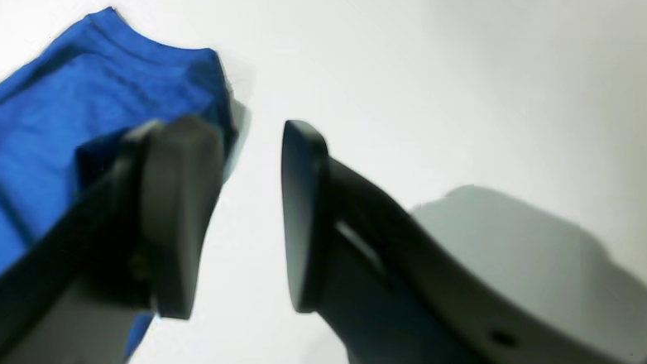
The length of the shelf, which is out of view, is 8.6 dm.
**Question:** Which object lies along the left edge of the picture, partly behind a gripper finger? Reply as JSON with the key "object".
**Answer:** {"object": "blue cloth"}

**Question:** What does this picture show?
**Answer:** A close-up view of two dark gripper fingers over a white surface, with a crumpled blue cloth at the left.

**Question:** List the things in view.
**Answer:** Blue cloth, gripper fingers, white surface

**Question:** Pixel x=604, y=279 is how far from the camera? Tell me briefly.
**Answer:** 146 mm, roughly.

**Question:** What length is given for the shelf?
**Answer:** The shelf's length is given as 8.6 dm.

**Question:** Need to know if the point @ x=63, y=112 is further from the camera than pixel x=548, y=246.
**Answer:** yep

